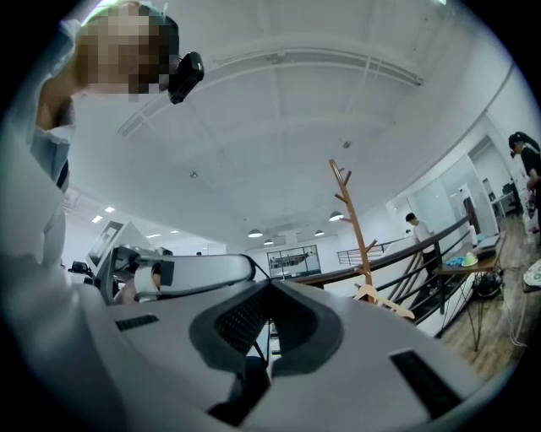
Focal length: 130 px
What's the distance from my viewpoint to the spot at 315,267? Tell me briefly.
Somewhere near 23.6 ft.
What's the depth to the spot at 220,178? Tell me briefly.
I'd say 11.0 ft.
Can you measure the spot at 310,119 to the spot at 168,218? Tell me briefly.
Close to 13.0 ft.
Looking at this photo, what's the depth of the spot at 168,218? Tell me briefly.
About 8.8 ft from the camera.
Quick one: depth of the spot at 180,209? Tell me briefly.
Estimated at 9.8 ft.
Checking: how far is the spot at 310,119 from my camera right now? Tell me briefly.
It's about 7.0 ft away.
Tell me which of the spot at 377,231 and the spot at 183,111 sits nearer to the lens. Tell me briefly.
The spot at 183,111 is closer to the camera.
